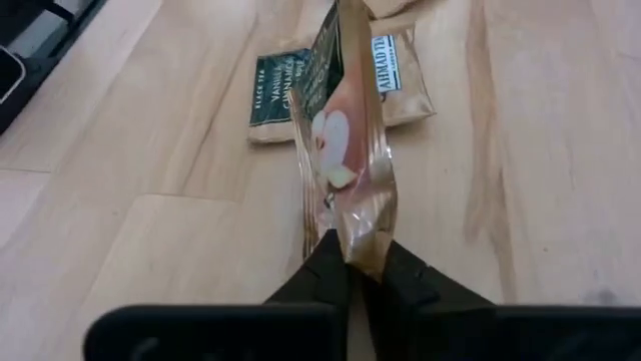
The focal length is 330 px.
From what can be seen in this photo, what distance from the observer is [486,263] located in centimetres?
9.3

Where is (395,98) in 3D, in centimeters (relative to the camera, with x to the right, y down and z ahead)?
(2.6, -3.0, 11.5)

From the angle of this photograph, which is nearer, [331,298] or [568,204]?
[331,298]

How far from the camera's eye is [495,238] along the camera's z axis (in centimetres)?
9.6

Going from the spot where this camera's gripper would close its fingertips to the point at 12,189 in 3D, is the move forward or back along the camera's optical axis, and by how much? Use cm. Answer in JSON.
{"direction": "forward", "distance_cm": 2.1}

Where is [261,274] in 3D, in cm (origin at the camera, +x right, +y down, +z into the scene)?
(-1.9, 2.9, 10.2)

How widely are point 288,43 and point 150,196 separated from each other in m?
0.09

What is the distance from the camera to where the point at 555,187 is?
0.327 feet

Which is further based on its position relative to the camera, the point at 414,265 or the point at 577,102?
the point at 577,102

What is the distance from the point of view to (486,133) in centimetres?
11.1

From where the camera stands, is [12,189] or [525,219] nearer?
[525,219]

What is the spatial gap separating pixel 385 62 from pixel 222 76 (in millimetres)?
70

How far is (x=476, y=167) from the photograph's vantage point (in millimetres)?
106

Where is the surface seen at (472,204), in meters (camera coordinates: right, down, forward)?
(0.047, 0.007, 0.101)

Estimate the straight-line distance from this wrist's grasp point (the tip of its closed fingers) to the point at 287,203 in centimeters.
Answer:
2.5

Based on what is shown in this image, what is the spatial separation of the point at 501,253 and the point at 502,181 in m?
0.02

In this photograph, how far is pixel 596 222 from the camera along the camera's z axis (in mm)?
93

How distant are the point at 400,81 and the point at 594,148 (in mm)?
66

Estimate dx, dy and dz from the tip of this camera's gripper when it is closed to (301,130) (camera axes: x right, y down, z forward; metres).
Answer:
(-0.018, -0.037, 0.009)

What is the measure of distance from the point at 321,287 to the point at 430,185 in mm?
58

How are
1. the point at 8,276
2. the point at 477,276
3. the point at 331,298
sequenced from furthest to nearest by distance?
the point at 8,276 → the point at 477,276 → the point at 331,298

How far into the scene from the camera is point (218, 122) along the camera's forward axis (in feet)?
0.43

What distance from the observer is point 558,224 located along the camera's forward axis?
3.73 inches

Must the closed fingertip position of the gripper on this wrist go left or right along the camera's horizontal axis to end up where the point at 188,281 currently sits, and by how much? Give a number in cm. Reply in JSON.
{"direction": "left", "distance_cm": 5.4}

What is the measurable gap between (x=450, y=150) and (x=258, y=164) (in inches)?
2.66

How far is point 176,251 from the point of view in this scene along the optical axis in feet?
0.36

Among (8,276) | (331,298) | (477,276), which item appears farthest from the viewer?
(8,276)
